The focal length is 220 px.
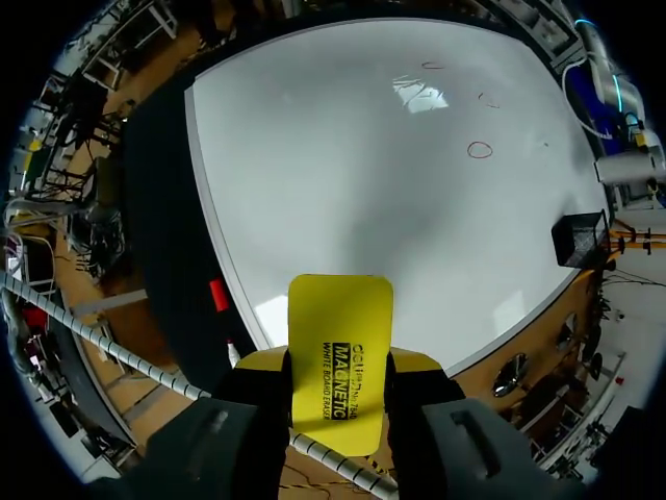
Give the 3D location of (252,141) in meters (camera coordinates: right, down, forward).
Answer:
(-0.106, -0.140, 0.229)

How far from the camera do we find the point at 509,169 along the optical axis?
0.227 meters

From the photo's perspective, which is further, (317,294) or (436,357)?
(436,357)

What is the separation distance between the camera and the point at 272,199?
0.232 meters

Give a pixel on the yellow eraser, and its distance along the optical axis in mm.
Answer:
(341,344), 92 mm

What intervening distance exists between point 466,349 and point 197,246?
37.8 centimetres

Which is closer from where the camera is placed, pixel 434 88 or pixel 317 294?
pixel 317 294

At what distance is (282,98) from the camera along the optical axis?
0.743 feet

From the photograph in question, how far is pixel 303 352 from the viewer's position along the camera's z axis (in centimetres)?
9.3

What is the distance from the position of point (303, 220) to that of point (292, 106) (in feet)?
0.495

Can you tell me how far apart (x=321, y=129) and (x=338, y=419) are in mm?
271

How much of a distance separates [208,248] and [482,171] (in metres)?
0.364

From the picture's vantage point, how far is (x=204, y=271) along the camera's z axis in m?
0.239

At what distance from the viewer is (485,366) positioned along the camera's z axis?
0.815 ft

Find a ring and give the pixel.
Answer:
[479,149]

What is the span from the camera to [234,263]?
235 mm

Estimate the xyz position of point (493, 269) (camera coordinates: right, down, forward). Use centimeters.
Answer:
(20.2, 1.8, 23.4)

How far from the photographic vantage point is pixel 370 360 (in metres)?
0.092
